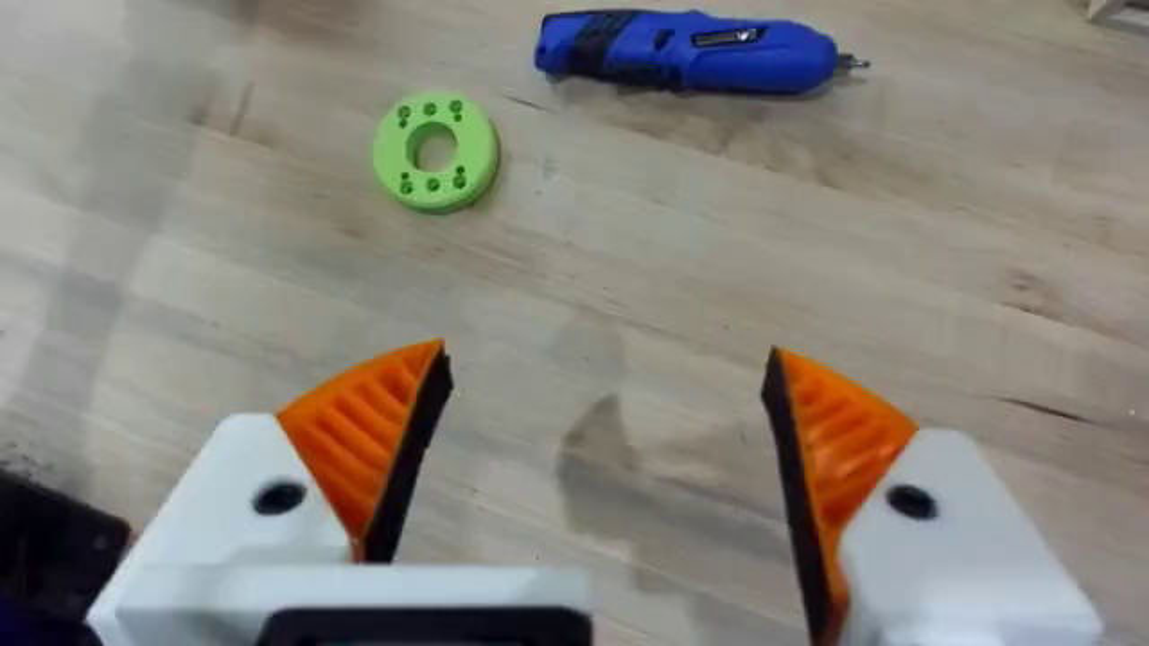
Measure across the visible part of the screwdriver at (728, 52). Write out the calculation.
True size ~ 22.8 cm
Endpoints: (536, 43), (859, 59)
Size in pixels = sqrt((859 - 536)**2 + (59 - 43)**2) = 323 px
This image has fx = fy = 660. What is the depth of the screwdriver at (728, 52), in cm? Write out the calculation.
Depth = focal length * true size / size in pixels = 660 * 22.8 / 323 = 46.6 cm
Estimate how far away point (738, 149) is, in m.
0.47
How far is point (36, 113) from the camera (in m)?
0.53
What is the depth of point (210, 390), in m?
0.48
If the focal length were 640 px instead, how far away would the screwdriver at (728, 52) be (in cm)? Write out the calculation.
Depth = focal length * true size / size in pixels = 640 * 22.8 / 323 = 45.2 cm
